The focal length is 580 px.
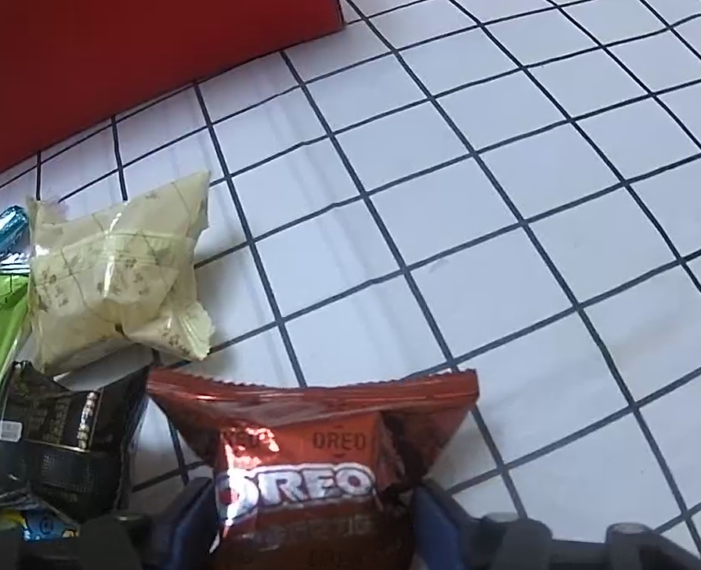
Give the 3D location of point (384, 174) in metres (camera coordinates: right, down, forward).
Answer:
(0.013, -0.043, 0.227)

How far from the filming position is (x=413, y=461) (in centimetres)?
13.2

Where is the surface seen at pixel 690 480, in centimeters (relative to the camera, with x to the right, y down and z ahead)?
(10.5, 5.6, 15.0)

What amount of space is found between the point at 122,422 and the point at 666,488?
16.1 cm

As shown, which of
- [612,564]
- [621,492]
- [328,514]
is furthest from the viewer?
[621,492]

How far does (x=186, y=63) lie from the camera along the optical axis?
0.887ft

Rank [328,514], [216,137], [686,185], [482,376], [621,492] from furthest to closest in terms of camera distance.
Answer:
[216,137] → [686,185] → [482,376] → [621,492] → [328,514]

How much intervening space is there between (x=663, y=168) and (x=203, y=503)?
8.12 inches

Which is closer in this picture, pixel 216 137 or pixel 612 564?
pixel 612 564

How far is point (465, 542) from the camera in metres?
0.091

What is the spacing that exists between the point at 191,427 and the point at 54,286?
9.2 centimetres

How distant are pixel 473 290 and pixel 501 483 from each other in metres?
0.066

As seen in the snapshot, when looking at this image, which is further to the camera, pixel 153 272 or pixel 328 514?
pixel 153 272

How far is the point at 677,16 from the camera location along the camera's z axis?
0.254m

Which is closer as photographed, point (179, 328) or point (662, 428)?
point (662, 428)

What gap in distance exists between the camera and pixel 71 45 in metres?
0.236

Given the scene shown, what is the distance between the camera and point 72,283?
178 mm

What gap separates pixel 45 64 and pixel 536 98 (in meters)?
0.224

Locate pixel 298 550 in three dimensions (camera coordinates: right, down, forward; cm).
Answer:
(-1.0, 5.2, 10.7)

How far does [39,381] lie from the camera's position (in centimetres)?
17.5

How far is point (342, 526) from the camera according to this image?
11.0 centimetres

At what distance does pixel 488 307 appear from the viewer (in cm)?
19.1

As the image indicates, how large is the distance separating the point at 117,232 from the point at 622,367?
0.554ft
